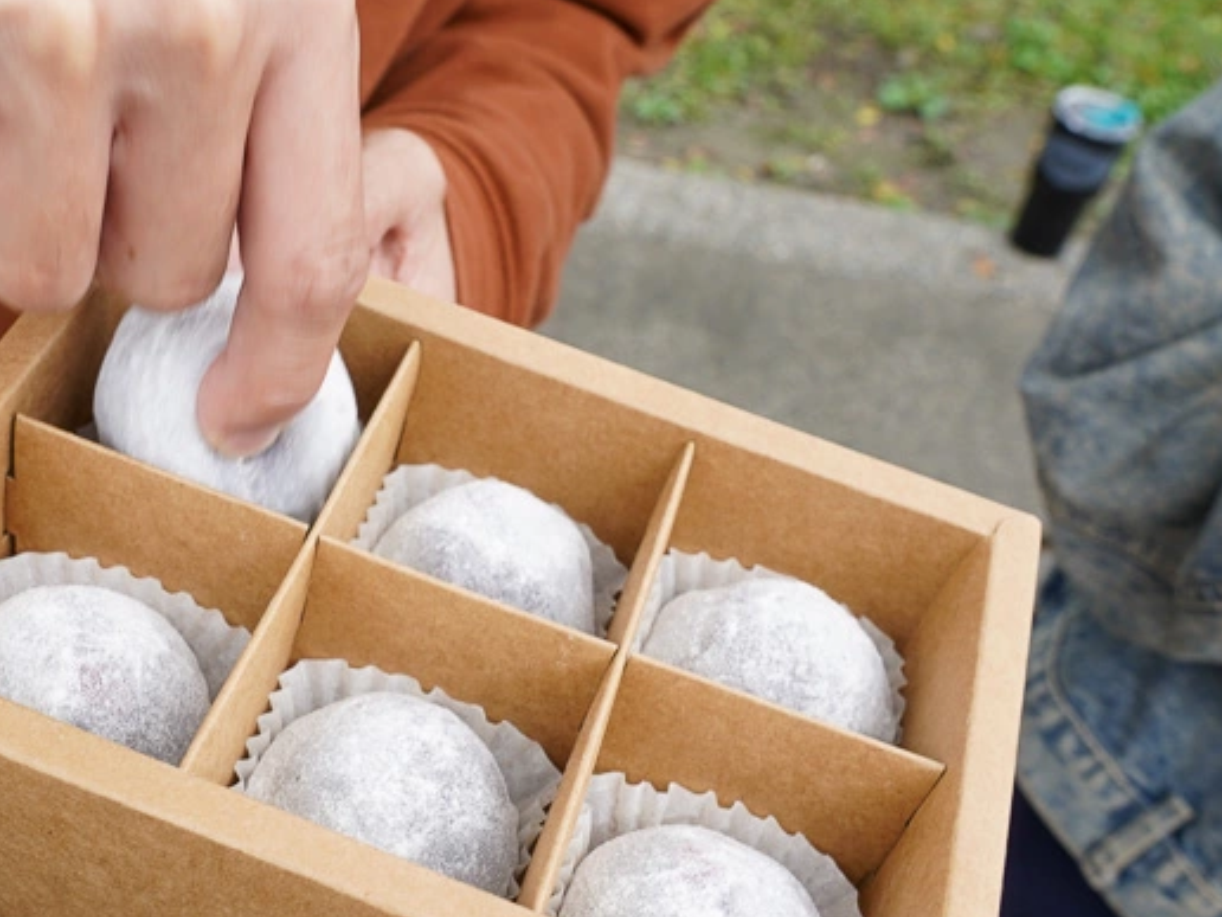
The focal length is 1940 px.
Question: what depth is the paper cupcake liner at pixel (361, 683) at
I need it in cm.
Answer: Roughly 35.4 cm from the viewpoint.

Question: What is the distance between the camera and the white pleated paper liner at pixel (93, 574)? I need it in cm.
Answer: Its depth is about 35.3 cm.

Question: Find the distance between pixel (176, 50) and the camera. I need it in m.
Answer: 0.244 m from the camera.

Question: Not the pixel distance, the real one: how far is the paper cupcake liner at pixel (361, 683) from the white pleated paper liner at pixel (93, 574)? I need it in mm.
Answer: The distance is about 52 mm.

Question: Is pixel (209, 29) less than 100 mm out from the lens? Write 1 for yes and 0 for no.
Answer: 0

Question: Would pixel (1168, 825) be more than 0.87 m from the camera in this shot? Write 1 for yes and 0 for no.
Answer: 0

